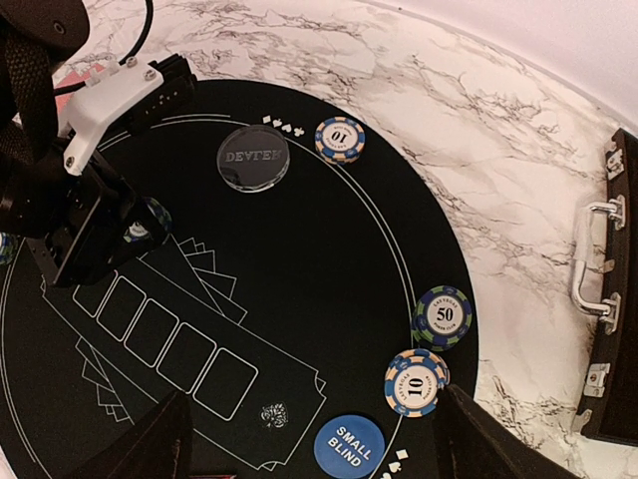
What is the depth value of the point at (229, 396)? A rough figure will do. Close to 222 mm.
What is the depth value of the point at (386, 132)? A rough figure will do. Close to 284 mm.
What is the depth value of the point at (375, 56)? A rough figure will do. Close to 314 mm.
